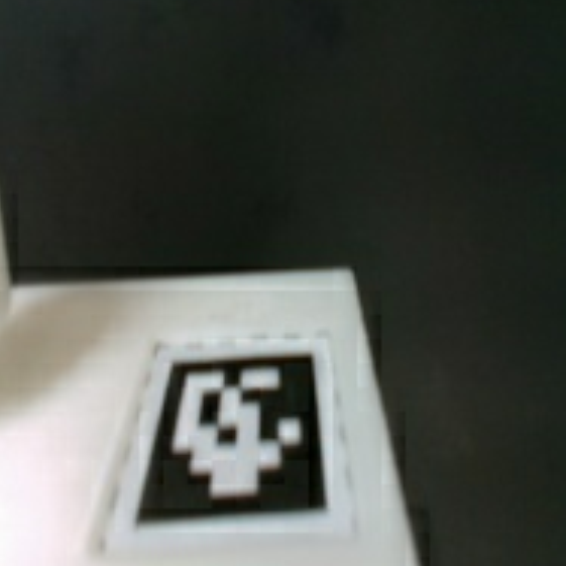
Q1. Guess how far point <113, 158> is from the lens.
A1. 5.1 inches

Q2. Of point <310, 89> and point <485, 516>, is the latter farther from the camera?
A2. yes

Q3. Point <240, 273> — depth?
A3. 5.4 inches

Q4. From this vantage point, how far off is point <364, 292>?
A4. 5.5 inches

